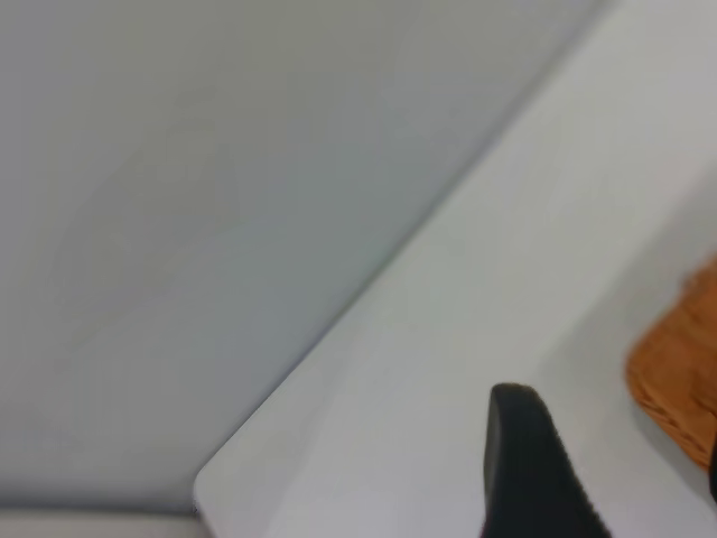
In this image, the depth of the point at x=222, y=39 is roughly 575 millimetres.
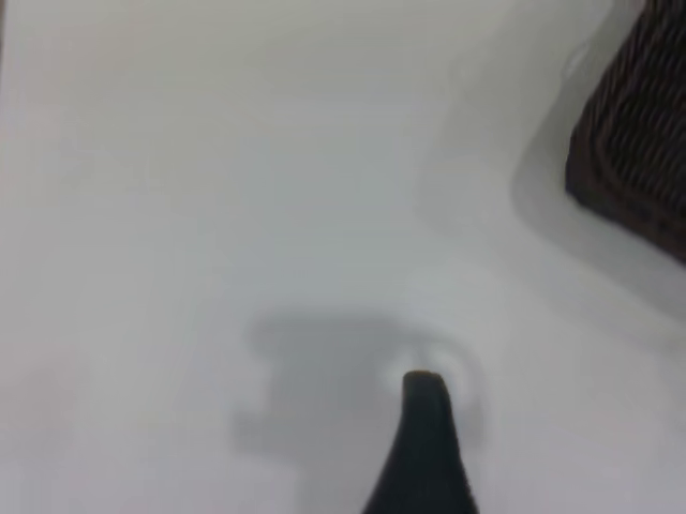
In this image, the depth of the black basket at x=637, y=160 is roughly 421 millimetres.
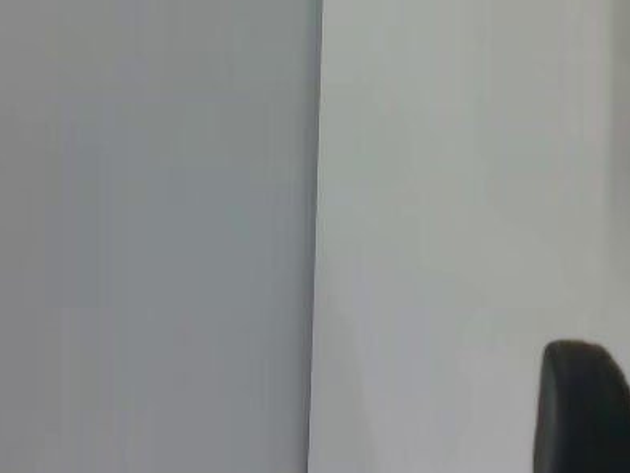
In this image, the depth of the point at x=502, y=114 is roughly 665 millimetres.
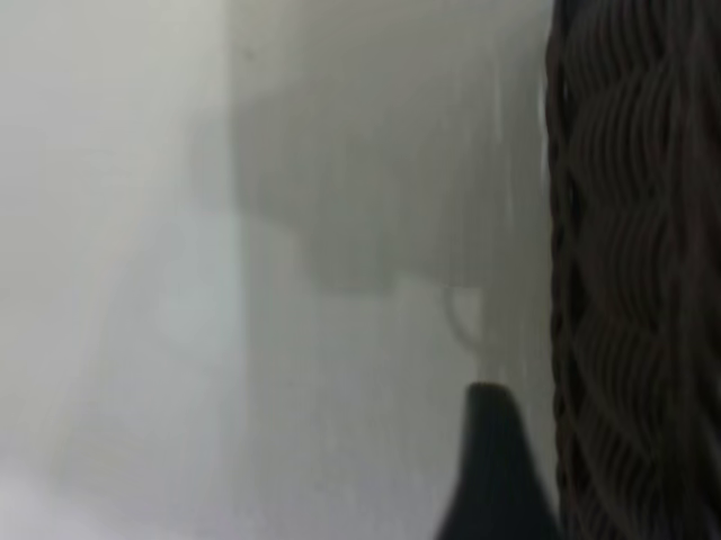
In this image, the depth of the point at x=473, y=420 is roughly 113 millimetres.
